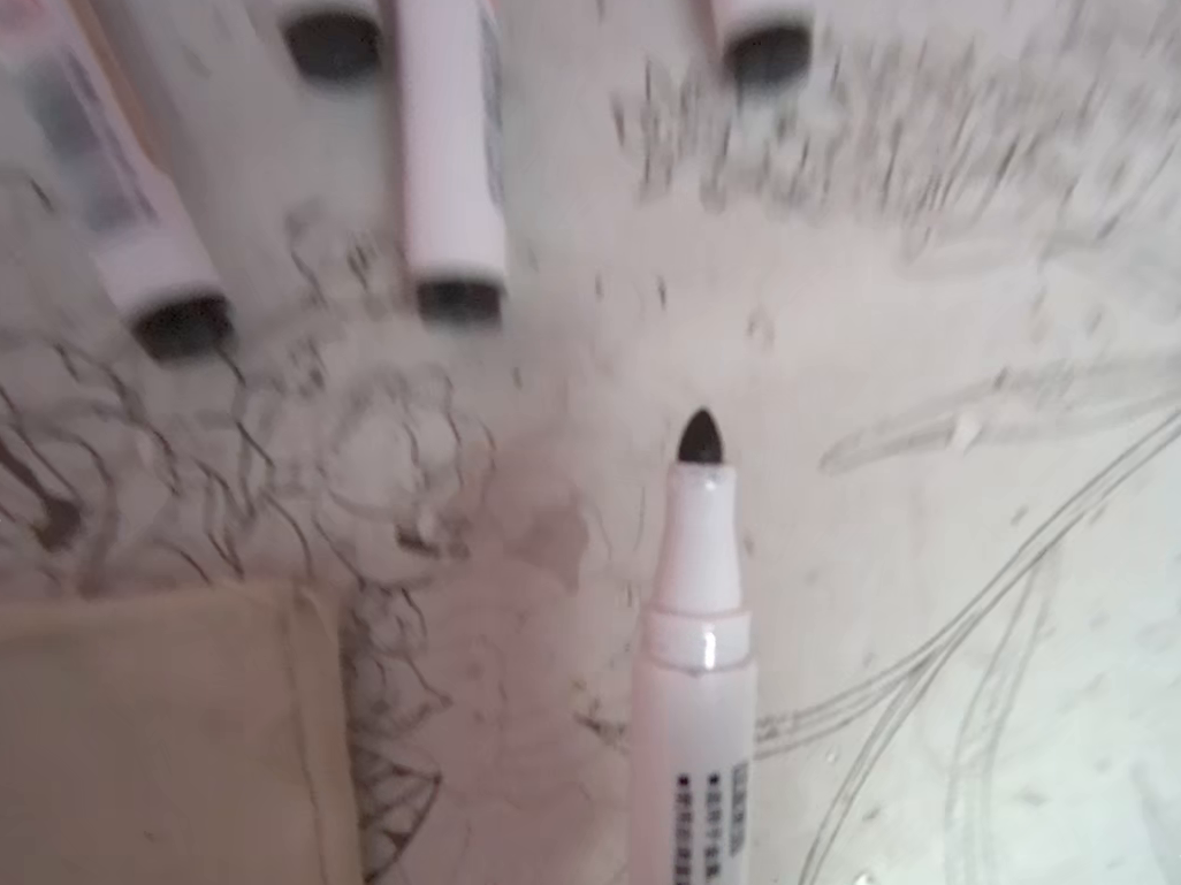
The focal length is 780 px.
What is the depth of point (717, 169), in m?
0.123
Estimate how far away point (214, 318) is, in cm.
11.7
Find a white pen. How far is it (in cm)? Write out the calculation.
Pixel: (696, 654)
Endpoints: (630, 825), (746, 827)
Size in pixels = sqrt((746 - 630)^2 + (827 - 825)^2) = 116 px
Real size ≈ 1.2 cm
Depth = focal length * real size / size in pixels = 780 * 1.2 / 116 = 8.1 cm
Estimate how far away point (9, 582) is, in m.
0.120
